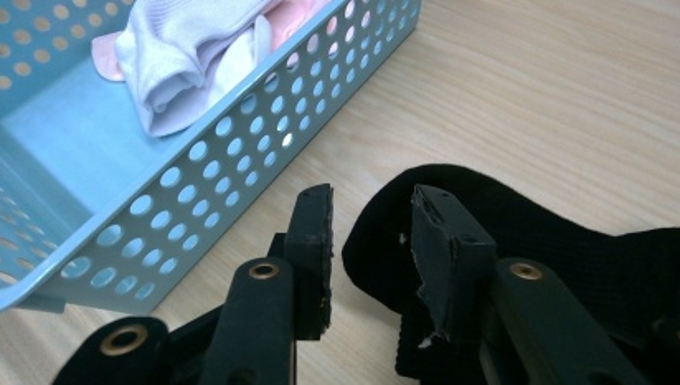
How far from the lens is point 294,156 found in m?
0.224

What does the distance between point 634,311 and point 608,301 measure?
0.037ft

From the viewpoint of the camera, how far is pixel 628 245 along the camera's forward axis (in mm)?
179

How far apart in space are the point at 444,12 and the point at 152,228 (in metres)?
0.259

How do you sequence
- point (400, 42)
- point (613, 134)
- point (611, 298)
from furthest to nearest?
point (400, 42) → point (613, 134) → point (611, 298)

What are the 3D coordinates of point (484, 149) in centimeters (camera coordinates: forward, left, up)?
(22.0, -8.9, 2.6)

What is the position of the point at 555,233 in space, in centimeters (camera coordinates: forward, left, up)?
(18.4, -11.1, -2.1)

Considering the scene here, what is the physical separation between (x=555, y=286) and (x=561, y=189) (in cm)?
16.5

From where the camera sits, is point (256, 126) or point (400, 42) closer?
point (256, 126)

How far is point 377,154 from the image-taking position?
222 mm

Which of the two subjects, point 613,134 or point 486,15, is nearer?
point 613,134

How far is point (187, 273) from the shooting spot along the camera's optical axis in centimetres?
19.4

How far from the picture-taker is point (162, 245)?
6.27 inches

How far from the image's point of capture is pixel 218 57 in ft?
0.800

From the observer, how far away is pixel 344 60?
204mm

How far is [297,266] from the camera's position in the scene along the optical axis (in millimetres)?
76

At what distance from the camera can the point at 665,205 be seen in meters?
0.196

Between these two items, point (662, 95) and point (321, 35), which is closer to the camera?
point (321, 35)

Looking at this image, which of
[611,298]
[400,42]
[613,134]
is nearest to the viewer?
[611,298]

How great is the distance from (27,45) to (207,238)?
196 millimetres

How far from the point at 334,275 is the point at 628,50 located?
10.15 inches

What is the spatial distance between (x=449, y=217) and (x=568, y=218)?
14.9 centimetres

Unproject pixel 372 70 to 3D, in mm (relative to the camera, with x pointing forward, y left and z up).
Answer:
(244, -22, 83)
